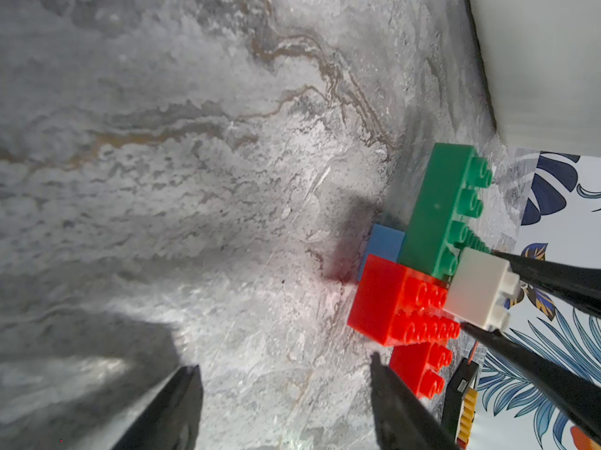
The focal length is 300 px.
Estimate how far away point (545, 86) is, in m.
0.22
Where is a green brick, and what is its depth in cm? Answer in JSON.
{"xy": [439, 234], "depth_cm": 14.8}
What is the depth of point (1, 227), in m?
0.06
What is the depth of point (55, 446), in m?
0.08
